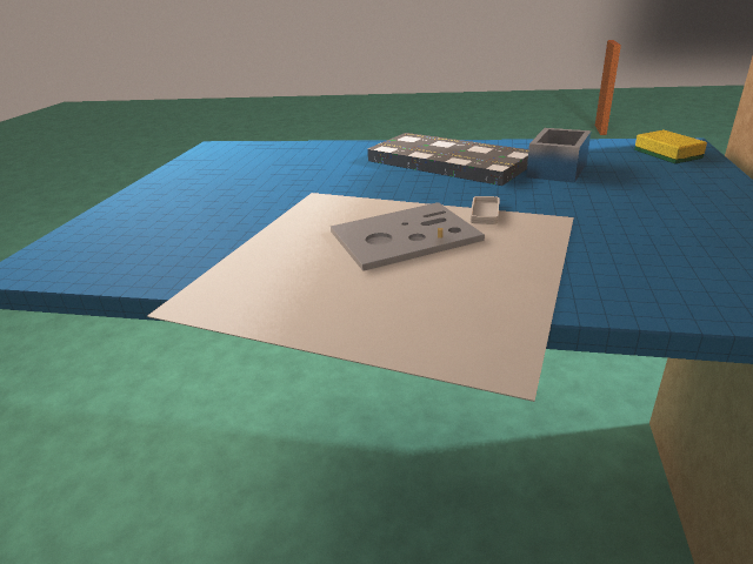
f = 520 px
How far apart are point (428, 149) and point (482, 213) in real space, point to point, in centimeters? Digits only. 23.9
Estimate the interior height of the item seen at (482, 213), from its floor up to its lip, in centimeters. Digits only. 0.8
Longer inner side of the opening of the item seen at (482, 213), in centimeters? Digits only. 6.6
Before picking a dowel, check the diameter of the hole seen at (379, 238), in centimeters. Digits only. 3.3
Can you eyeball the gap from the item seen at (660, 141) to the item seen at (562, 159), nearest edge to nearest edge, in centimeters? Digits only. 11.1
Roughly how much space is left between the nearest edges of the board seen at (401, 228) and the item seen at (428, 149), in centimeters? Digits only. 12.0
